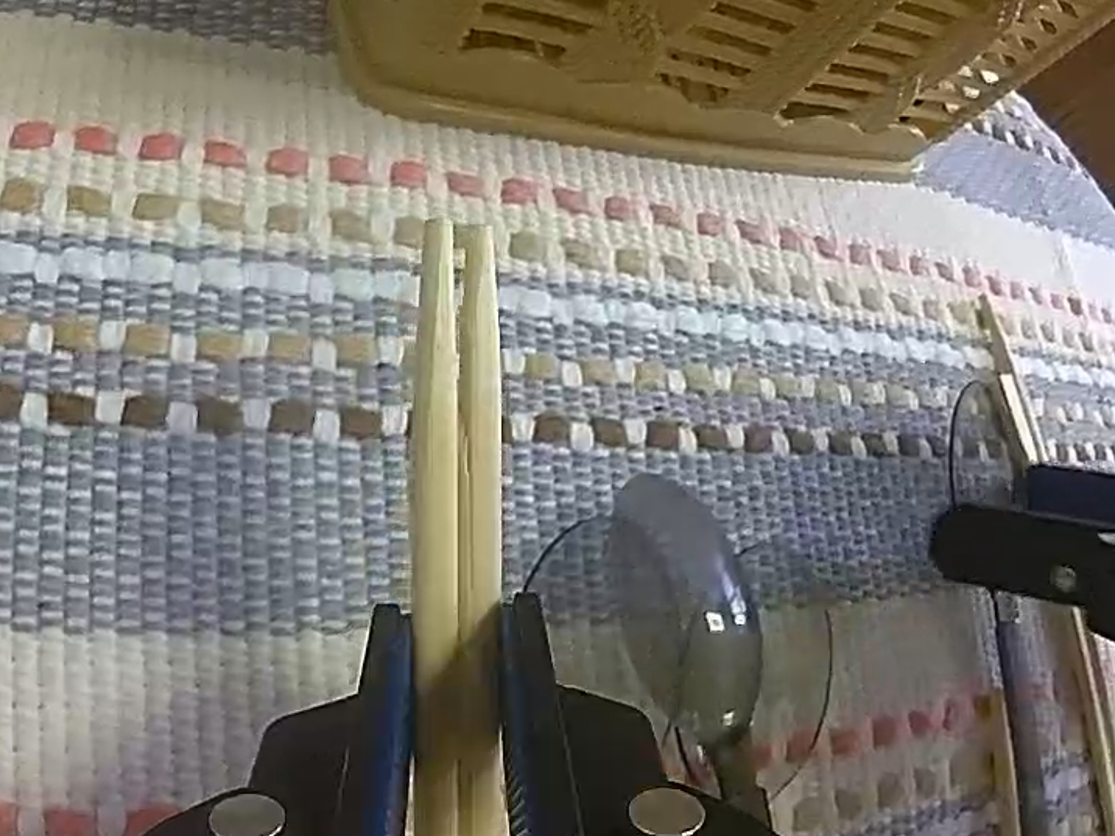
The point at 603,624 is 0.0 inches above the work surface.
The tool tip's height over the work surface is 1.3 inches.
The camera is 6.2 inches above the work surface.
